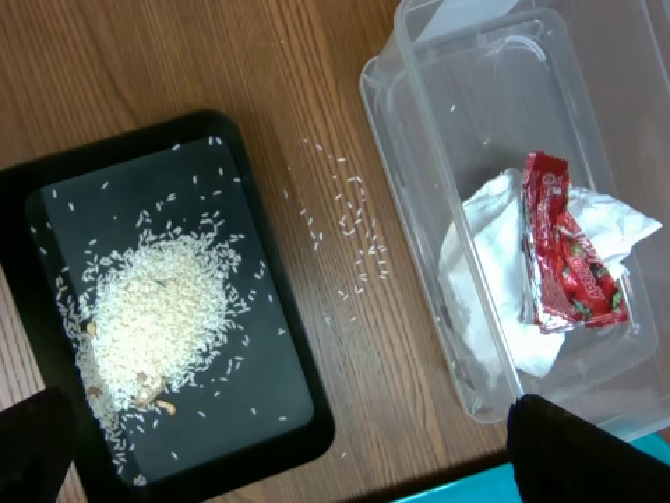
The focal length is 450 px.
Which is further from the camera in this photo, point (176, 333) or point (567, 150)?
point (567, 150)

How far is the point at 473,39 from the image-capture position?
0.390 meters

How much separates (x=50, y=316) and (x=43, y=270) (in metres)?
0.036

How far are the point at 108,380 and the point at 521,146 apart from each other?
0.393 metres

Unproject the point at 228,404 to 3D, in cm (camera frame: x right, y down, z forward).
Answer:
(-8.7, 12.4, 36.0)

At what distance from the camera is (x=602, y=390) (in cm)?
42.0

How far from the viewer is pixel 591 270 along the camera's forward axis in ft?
1.148

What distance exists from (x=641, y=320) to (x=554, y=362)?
3.42 inches

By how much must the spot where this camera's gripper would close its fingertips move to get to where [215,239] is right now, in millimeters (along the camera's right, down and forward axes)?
(-86, -44, 260)

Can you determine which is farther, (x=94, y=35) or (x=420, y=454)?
(x=420, y=454)

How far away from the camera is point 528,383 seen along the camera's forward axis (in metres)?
0.402

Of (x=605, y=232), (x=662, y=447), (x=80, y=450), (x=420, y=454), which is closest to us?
(x=80, y=450)

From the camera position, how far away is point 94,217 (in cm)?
33.7

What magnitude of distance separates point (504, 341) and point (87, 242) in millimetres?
309

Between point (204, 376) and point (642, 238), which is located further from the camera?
point (642, 238)

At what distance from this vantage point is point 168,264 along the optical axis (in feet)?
1.141

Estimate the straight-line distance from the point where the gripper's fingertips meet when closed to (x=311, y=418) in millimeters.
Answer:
298

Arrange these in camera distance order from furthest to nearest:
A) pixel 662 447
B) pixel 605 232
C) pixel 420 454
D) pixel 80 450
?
pixel 662 447
pixel 420 454
pixel 605 232
pixel 80 450

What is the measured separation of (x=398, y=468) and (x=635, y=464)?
36.0 centimetres

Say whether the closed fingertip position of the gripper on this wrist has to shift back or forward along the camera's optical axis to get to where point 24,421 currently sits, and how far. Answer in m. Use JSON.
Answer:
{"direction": "back", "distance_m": 0.021}

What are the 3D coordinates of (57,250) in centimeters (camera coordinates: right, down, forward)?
(-21.4, -0.1, 33.2)

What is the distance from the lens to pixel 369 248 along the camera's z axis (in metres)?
0.383

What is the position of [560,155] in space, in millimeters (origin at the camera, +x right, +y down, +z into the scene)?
(195, -83, 412)

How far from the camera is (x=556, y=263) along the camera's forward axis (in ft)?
1.142

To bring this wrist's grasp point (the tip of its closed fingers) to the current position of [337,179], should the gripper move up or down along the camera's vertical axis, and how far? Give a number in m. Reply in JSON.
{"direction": "up", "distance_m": 0.093}

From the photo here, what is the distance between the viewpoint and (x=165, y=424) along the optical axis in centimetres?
35.0

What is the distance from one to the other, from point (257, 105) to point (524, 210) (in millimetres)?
221
